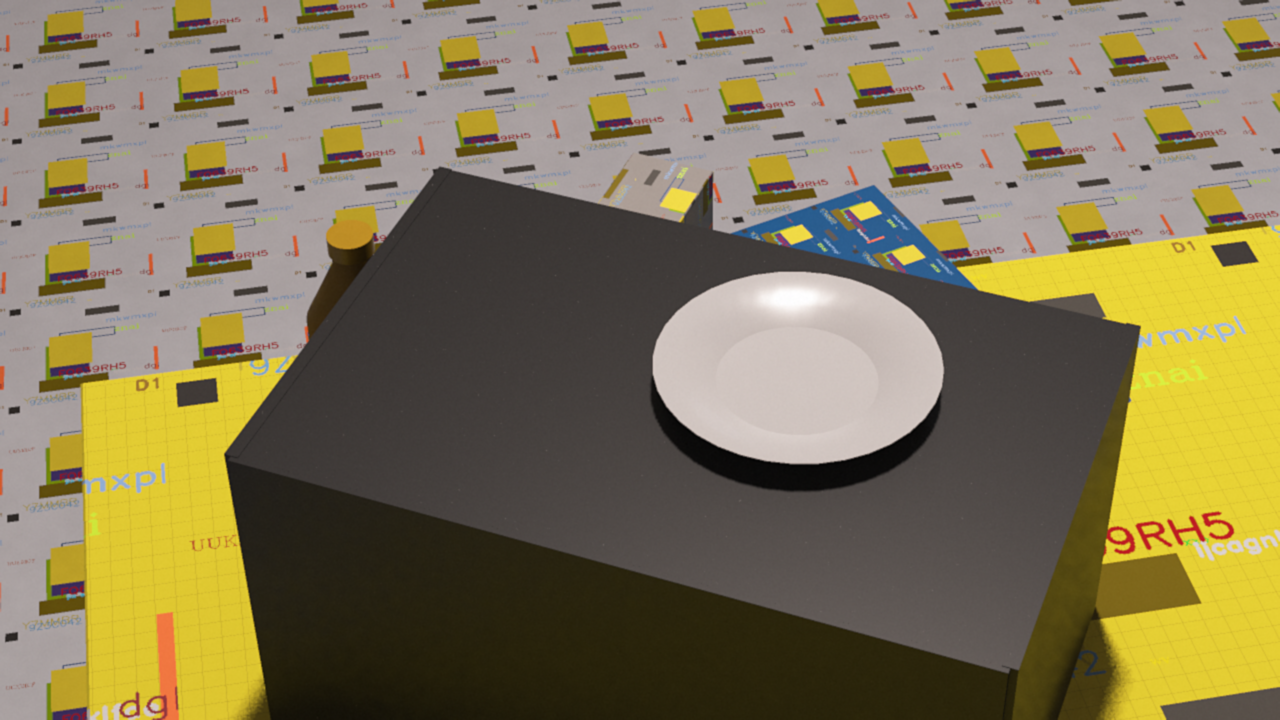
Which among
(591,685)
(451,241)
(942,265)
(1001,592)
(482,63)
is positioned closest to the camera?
(1001,592)

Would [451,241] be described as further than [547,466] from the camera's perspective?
Yes

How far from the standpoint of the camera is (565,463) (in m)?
1.335

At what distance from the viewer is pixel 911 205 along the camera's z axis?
306.5cm

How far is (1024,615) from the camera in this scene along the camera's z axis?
1.243 metres

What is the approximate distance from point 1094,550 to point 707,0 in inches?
81.50

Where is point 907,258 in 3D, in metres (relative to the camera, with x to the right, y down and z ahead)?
(0.190, -0.072, 1.701)

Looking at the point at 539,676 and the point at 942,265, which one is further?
the point at 942,265

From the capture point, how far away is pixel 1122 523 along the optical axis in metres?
1.632

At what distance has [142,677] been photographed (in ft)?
5.051

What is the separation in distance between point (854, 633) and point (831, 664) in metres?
0.031

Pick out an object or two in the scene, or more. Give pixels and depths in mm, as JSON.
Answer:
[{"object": "plate", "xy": [798, 367], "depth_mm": 1387}]

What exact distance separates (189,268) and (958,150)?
1008 mm

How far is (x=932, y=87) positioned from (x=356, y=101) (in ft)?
2.573

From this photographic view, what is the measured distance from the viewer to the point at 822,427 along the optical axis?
1.348 meters

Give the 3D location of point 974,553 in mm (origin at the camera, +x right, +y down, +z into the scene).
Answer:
(179, 103, 1278)

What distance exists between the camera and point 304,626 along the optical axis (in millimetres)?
1412

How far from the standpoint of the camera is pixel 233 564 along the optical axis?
5.297 ft
